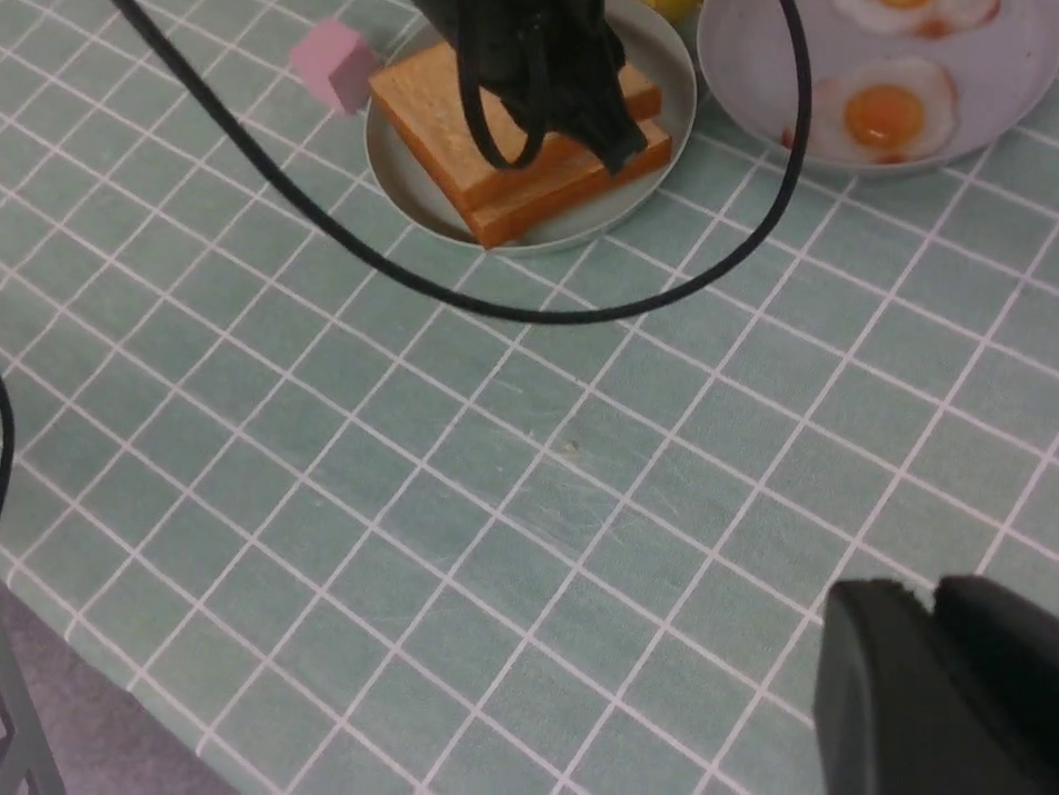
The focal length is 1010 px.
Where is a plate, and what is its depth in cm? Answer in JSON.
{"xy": [658, 53], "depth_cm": 57.7}
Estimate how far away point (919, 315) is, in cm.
49.4
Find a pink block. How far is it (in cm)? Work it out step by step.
Location: (332, 57)
Endpoints: (313, 94), (363, 39)
Size in the image = sqrt((363 - 313)^2 + (94 - 39)^2) = 74 px
True size ≈ 4.6 cm
Depth = focal length * true size / size in the image = 1010 * 4.6 / 74 = 62.8 cm
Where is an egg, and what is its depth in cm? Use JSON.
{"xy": [885, 107], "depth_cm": 53.3}
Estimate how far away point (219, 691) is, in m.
0.479
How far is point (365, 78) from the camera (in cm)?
60.5
